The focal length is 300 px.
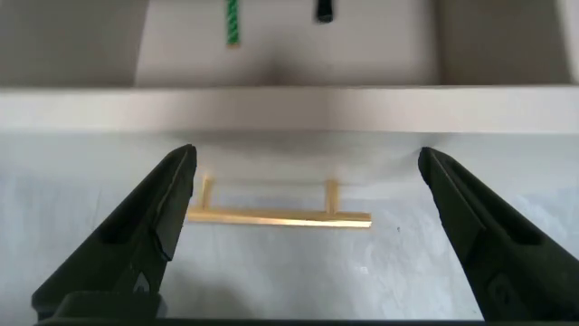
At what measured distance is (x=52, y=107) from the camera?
12.1 cm

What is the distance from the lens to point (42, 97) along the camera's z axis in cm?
12.1

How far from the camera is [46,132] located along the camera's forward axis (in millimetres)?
123

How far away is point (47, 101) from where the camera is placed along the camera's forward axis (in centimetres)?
12.1

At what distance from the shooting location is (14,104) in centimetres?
12.3

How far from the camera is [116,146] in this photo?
13.6 centimetres

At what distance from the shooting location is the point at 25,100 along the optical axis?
12.2 cm

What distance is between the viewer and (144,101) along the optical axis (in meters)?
0.116
